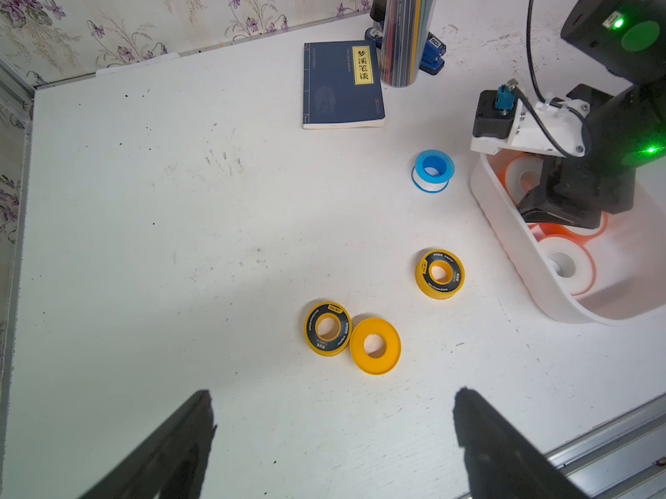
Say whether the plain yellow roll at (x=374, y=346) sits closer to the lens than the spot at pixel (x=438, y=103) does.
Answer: Yep
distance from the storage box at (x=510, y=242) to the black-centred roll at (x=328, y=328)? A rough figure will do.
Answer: 24 centimetres
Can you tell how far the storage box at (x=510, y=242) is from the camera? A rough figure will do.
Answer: 33 centimetres
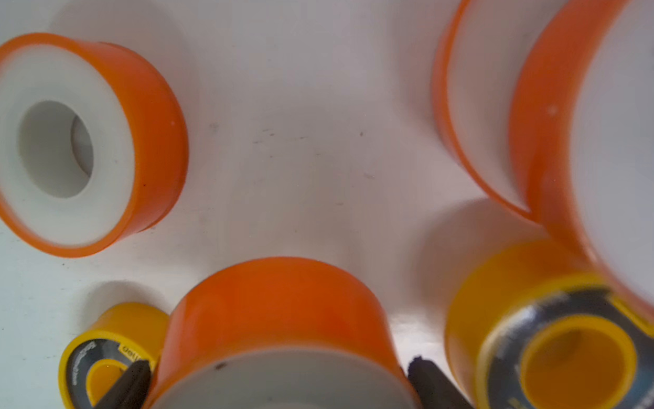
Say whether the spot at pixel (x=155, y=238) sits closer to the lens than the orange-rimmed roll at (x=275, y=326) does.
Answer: Nope
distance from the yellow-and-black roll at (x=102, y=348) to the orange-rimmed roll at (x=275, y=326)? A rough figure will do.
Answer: 10 centimetres
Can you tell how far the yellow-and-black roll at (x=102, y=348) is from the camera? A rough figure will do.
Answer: 13 centimetres
